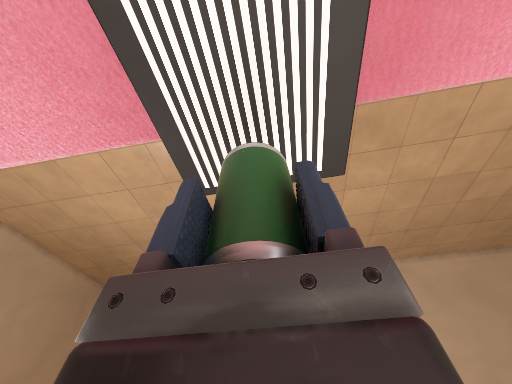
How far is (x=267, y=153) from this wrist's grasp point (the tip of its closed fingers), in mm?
35

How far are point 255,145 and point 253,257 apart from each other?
0.306ft

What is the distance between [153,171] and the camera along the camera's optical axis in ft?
4.282

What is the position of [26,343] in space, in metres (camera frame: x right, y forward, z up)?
(-1.855, 1.633, -1.225)

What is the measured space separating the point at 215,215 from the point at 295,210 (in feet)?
0.154

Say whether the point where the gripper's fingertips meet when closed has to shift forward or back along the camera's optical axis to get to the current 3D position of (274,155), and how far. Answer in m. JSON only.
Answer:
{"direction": "forward", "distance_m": 0.020}

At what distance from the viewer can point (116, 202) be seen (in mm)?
1481

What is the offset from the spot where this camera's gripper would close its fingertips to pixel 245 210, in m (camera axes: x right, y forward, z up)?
(-0.002, -0.027, -0.009)

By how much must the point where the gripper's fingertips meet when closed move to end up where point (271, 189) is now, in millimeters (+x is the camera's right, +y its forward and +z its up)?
(12, -13, 2)

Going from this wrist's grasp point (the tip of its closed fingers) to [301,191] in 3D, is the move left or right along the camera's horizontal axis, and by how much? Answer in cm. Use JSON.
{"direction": "right", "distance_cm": 2.7}

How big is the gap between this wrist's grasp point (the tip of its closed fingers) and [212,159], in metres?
0.139

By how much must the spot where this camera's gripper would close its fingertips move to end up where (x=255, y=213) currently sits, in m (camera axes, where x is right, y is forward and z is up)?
(0.003, -0.029, -0.010)

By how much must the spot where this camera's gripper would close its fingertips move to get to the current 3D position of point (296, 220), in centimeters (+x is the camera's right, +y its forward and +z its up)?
(2.5, -2.0, -1.5)

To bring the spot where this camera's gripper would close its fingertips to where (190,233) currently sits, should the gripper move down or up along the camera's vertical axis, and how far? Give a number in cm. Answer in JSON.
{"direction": "down", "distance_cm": 2.0}

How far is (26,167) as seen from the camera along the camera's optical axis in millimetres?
1263

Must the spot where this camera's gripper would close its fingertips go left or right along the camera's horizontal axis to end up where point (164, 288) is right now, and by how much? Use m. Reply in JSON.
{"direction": "left", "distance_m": 0.026}

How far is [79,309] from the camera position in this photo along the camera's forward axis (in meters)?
2.076

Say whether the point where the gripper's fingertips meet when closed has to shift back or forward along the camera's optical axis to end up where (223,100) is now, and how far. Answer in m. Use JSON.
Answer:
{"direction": "forward", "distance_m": 0.076}

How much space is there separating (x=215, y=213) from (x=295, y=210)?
4.7 cm

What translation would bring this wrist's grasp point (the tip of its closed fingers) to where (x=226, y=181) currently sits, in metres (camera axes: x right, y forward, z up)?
(-0.016, 0.001, 0.007)
